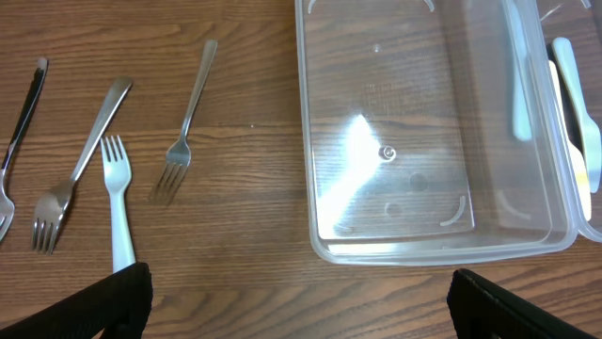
**Please tell me the depth of the spot at <236, 105> as seen from the camera.
1: 172 millimeters 2: 93 millimeters 3: 587 millimeters 4: 318 millimeters**
4

**Please tell me the depth of the spot at <372, 247> as seen from the camera.
1: 293 millimeters 2: 69 millimeters 3: 142 millimeters**
1

**Between the spot at <396, 314> and the spot at <568, 26>, which is at greater depth?
1: the spot at <396, 314> 2: the spot at <568, 26>**
2

**What's the camera's distance to the spot at <245, 117>?
1: 315 millimeters 2: 69 millimeters 3: 147 millimeters**
1

